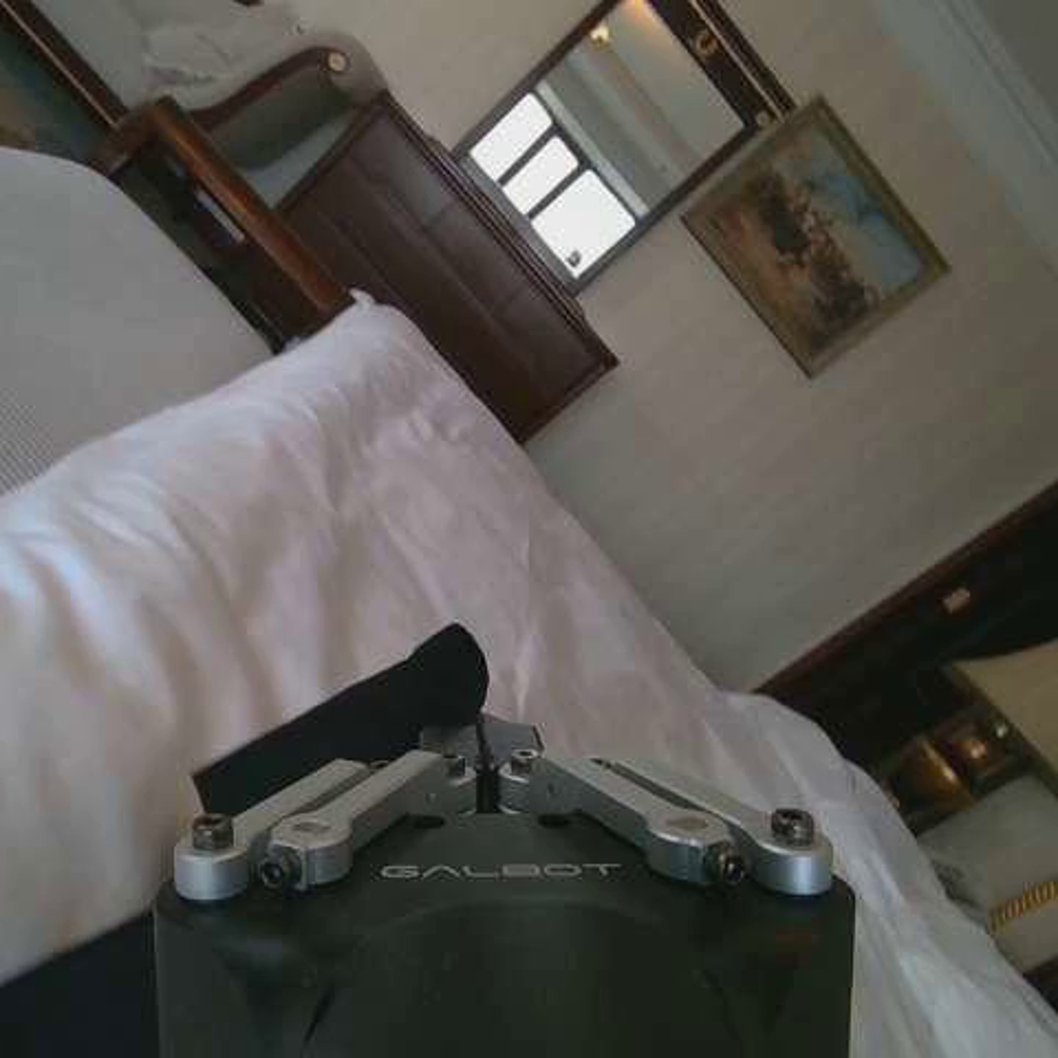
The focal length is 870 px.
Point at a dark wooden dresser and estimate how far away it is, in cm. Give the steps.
Pixel: (386, 210)
Endpoints: (329, 152), (574, 397)
Span in pixels = sqrt((574 - 329)**2 + (397 - 152)**2) = 346 px
Actual span ~ 113.7 cm
Distance = focal length * actual span / span in pixels = 870 * 113.7 / 346 = 285.9 cm
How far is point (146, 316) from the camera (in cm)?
109.8
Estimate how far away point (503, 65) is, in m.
3.111
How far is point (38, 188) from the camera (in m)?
1.110
